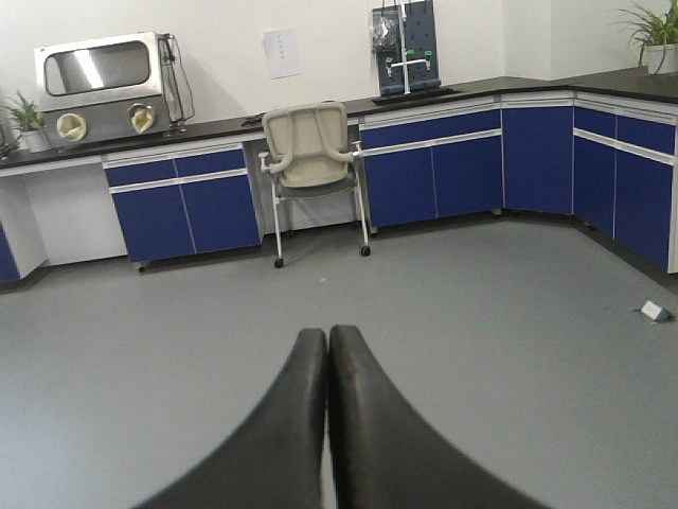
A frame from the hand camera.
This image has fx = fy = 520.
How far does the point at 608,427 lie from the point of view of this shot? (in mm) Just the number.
1428

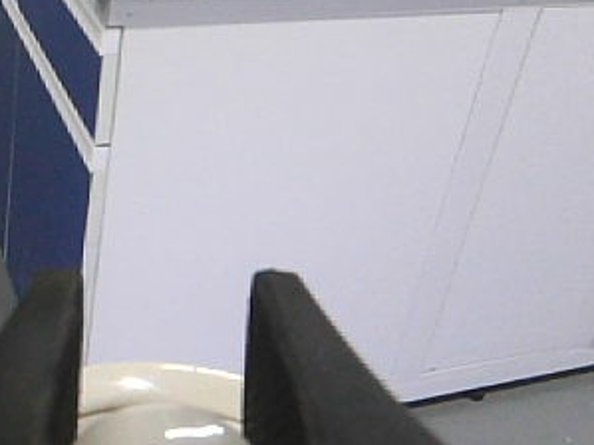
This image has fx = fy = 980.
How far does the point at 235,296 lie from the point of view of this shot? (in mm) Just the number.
1333

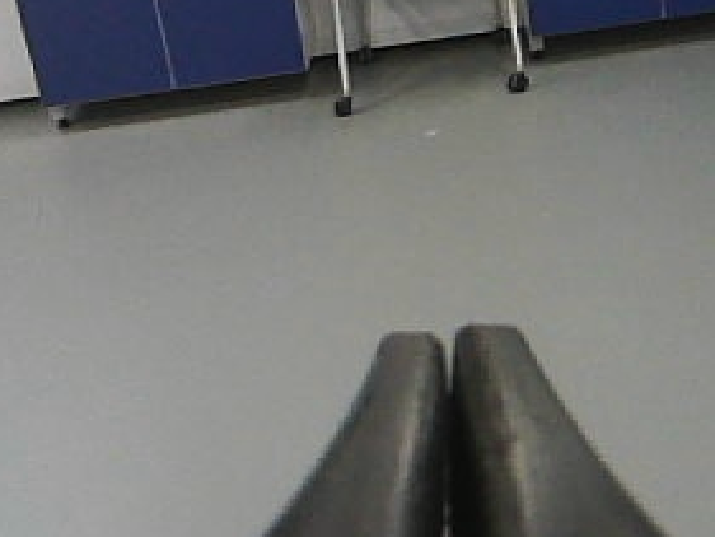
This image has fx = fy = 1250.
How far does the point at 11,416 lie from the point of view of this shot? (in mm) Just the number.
2245

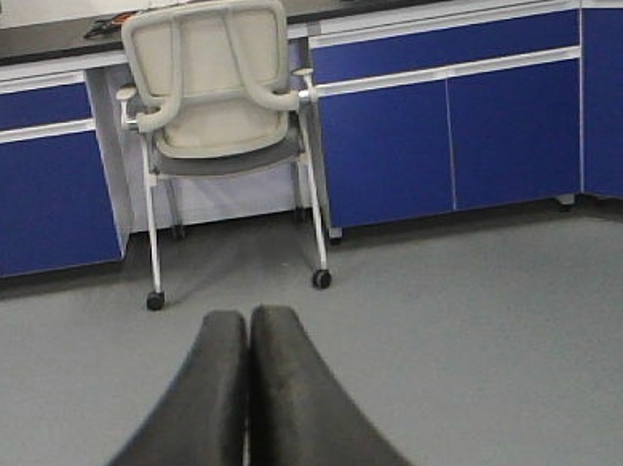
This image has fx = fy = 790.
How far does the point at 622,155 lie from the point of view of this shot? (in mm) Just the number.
2376

